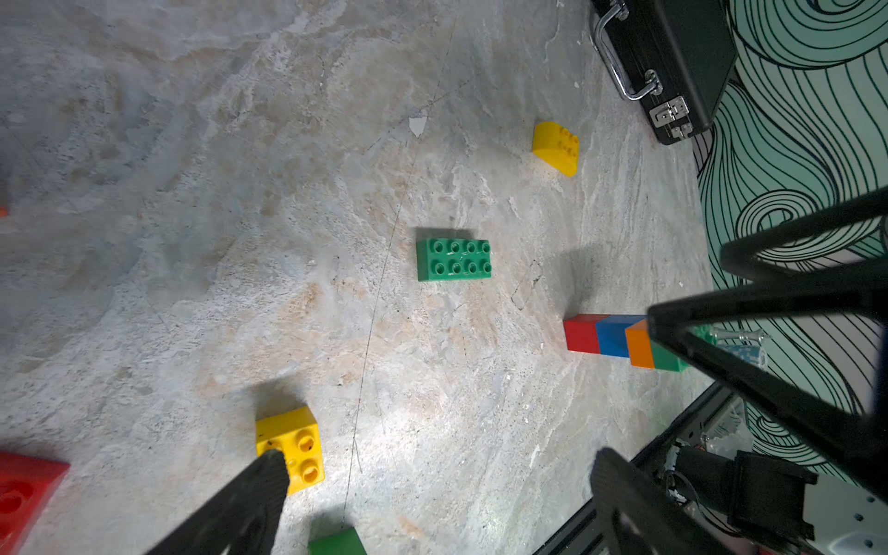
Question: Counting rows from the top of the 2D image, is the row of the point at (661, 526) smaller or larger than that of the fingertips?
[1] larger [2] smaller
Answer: 1

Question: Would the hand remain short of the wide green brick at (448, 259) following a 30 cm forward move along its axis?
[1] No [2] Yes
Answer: 1

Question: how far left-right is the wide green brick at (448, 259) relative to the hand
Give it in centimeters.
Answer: 0.9 cm to the right

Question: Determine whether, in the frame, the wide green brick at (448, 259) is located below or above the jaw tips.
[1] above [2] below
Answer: 1

